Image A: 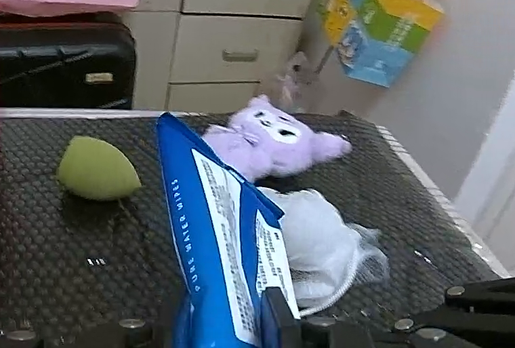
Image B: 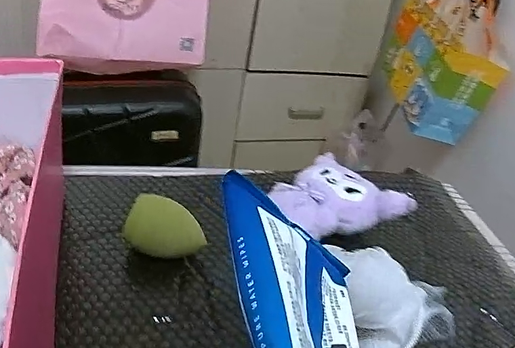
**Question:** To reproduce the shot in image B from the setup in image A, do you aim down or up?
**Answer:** Up

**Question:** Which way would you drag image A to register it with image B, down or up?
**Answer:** Down

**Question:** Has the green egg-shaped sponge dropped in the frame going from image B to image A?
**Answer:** No

